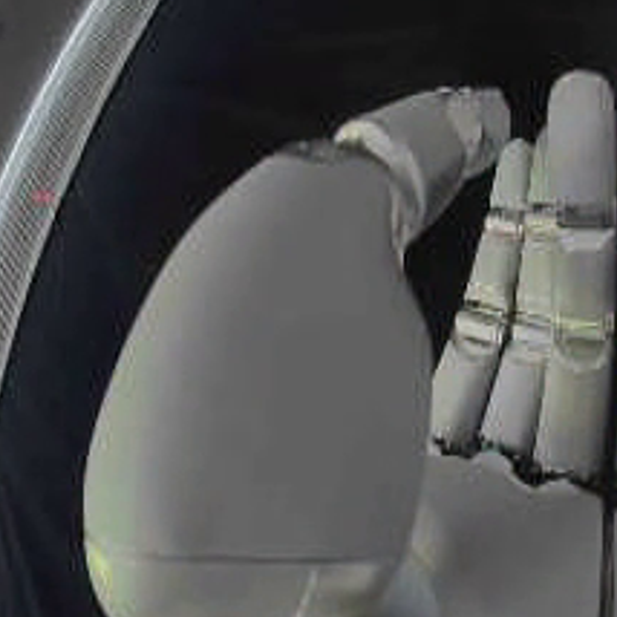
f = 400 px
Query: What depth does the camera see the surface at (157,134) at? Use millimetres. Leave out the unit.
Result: 1079
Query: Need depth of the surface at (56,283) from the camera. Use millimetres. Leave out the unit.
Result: 1167
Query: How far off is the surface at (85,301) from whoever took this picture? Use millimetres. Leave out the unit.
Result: 1052
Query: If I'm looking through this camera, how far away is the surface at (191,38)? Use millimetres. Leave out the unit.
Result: 1149
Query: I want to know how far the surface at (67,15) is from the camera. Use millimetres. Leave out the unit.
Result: 1215
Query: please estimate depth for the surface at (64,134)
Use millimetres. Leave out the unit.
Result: 1288
